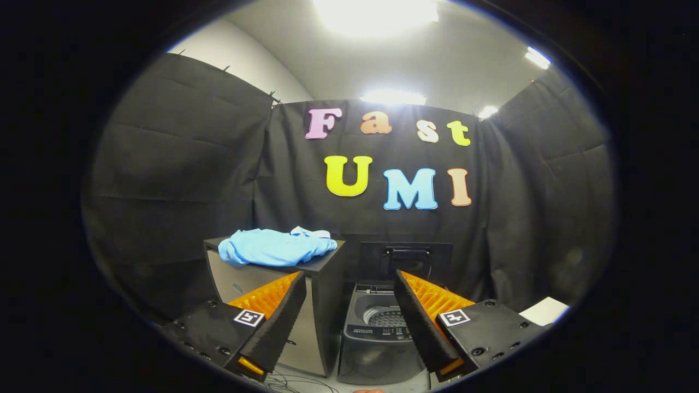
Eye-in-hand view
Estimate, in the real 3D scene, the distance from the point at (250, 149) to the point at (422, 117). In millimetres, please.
approx 1377 millimetres
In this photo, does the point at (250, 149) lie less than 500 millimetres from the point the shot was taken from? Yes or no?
No
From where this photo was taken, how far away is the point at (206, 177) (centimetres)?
It's about 74.9 centimetres away.
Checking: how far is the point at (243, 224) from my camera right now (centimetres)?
I'd say 97.5 centimetres.
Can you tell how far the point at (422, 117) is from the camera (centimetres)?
It's about 126.0 centimetres away.
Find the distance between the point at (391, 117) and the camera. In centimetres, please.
Roughly 126.1 centimetres from the viewpoint.
